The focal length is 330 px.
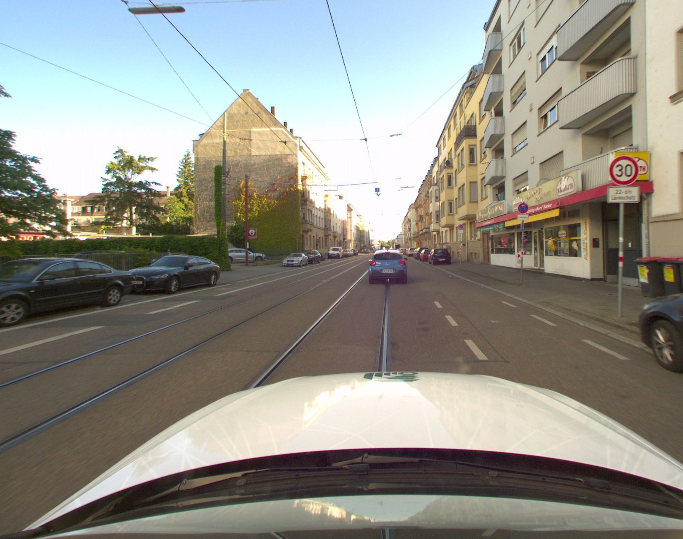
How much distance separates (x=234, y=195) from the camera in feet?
156

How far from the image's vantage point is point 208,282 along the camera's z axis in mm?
16413

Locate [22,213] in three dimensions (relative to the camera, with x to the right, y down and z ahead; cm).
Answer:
(-1110, -203, 1329)

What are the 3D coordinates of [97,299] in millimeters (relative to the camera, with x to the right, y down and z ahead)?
(-6869, 793, 10689)

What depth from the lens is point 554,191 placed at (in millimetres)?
11832

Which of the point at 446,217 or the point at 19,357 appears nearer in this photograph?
the point at 19,357

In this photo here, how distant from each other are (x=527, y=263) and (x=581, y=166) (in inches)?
344

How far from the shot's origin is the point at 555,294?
383 inches

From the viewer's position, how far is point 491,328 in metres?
6.13

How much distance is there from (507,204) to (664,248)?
492 inches

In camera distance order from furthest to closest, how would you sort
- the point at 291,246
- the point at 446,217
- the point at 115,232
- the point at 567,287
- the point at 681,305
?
the point at 115,232 > the point at 291,246 > the point at 446,217 > the point at 567,287 > the point at 681,305

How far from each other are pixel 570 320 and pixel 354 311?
16.1 feet

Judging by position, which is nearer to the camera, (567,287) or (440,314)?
(440,314)

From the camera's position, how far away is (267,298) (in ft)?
37.9

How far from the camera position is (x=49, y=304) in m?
9.33

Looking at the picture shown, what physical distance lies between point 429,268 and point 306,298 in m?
17.7

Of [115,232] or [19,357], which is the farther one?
[115,232]

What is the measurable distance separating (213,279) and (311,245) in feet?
121

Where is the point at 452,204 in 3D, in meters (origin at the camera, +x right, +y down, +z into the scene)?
(13.22, -7.55, 37.27)

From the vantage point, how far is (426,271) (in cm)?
2277

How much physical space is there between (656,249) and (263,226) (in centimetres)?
4397

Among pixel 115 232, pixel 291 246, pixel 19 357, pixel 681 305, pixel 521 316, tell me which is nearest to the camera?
pixel 681 305

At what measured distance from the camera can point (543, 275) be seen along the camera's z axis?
50.0ft
